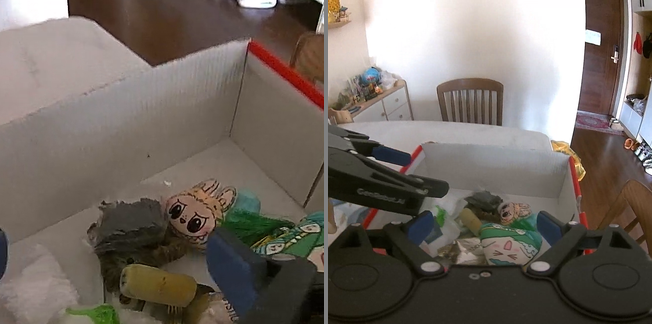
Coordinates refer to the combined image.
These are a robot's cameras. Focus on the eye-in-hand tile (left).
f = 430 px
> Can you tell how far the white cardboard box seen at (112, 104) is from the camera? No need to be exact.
About 29 cm
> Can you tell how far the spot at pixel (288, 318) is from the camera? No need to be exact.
About 8 cm
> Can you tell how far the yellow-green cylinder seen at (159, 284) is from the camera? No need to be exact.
About 26 cm
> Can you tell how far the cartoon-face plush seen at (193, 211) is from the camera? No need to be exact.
About 31 cm
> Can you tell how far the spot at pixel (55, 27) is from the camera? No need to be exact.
About 53 cm
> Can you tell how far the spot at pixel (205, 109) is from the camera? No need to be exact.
About 35 cm
